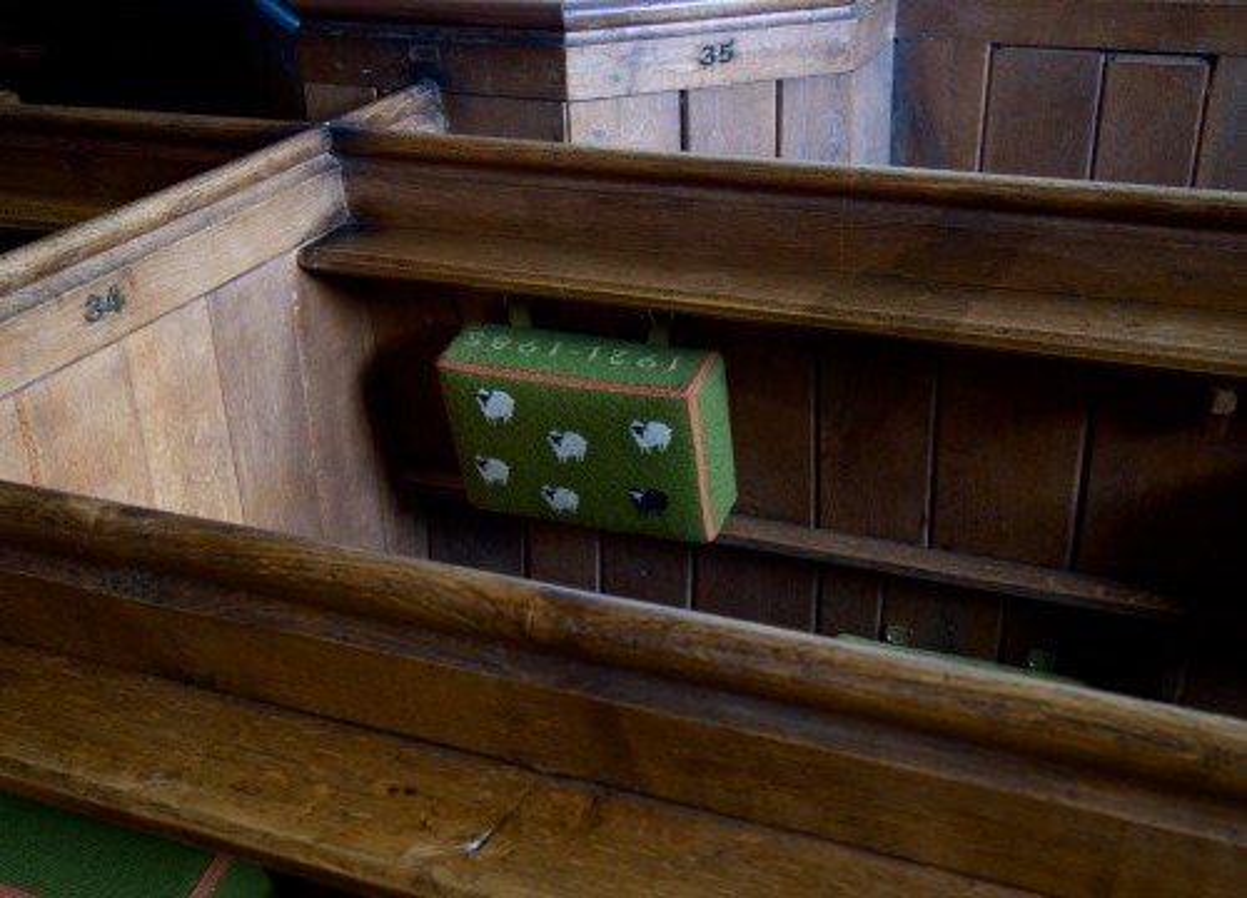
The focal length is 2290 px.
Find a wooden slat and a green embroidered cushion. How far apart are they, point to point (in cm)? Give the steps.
Wooden slat: at (904, 562), depth ≈ 286.2 cm
Green embroidered cushion: at (592, 430), depth ≈ 278.7 cm
Gap across the image ≈ 42.1 cm
Depth gap = 286.2 - 278.7 = 7.5 cm
Total distance = √(gap across the image² + depth gap²) = √(42.1² + 7.5²) = 42.8 cm
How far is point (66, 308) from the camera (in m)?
2.516
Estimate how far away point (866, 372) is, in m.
2.777
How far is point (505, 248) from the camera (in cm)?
285.1
